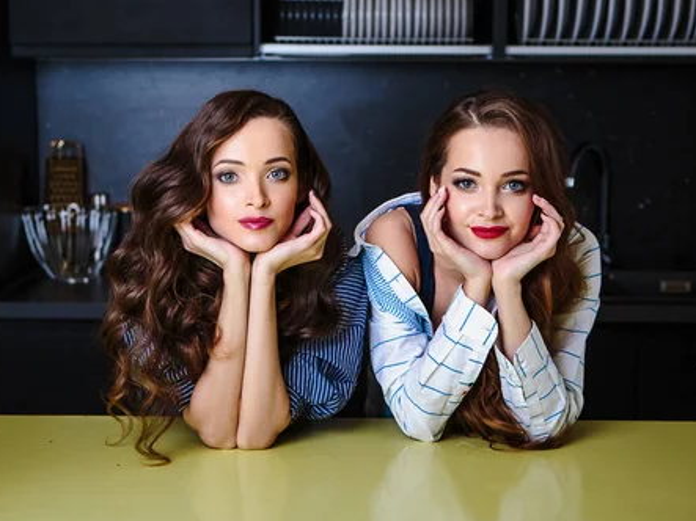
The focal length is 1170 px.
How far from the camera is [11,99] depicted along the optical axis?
9.72 ft

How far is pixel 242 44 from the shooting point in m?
2.84

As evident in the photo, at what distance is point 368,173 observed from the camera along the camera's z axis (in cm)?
321

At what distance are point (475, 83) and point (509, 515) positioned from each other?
2013mm

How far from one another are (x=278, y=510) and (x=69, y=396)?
1523 mm

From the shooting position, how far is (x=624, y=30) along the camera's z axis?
2.87m

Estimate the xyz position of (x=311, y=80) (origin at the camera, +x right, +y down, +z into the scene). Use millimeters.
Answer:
(-98, -489, 3186)

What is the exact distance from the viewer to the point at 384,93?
3182 mm

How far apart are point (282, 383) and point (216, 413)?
0.10 meters

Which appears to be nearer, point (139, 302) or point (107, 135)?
point (139, 302)

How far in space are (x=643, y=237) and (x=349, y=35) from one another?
1004mm

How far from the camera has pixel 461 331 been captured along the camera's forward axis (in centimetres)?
152

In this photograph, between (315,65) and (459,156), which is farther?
(315,65)

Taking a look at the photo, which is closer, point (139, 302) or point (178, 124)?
point (139, 302)

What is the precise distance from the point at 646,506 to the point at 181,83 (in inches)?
85.7

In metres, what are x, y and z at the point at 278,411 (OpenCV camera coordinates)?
(-0.09, 0.20, 1.53)

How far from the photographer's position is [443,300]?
66.4 inches

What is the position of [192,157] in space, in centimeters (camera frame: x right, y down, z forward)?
(-20, -13, 153)

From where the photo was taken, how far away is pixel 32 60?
314 cm

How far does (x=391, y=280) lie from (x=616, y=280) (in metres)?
1.61

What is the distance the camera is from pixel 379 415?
6.29ft
